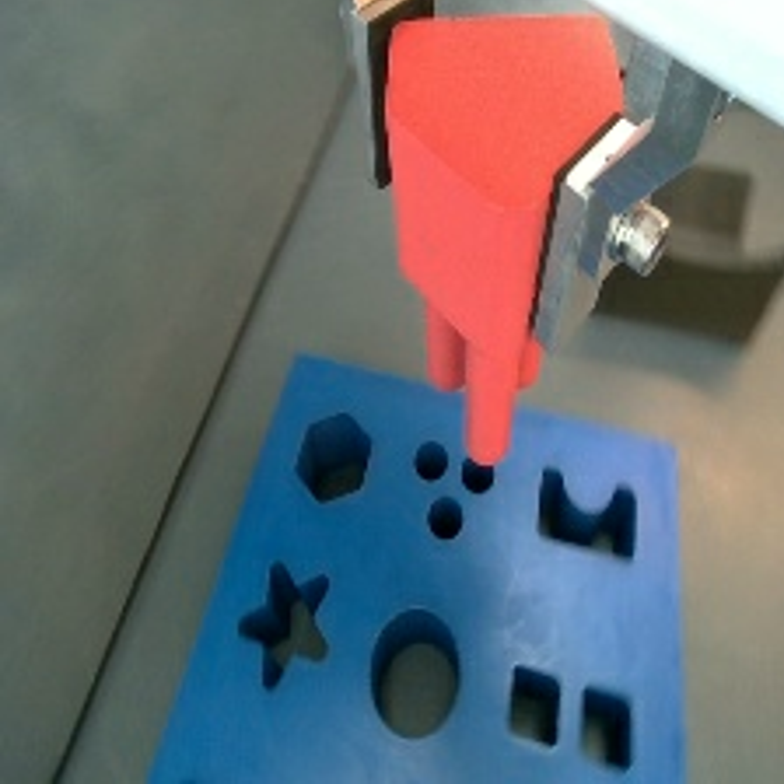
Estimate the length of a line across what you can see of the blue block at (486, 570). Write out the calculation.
Actual size ≈ 23.1 cm
Endpoints: (222, 570), (677, 570)
Size in the image = 677 - 222 = 455 px
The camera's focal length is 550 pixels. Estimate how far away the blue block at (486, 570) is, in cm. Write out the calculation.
Distance = focal length · actual size / size in the image = 550 · 23.1 / 455 = 27.9 cm
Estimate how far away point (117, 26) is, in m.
0.361
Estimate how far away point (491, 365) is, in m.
0.158
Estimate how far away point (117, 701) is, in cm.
29.7
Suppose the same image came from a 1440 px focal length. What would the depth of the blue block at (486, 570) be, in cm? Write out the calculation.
Distance = focal length · actual size / size in the image = 1440 · 23.1 / 455 = 73.1 cm
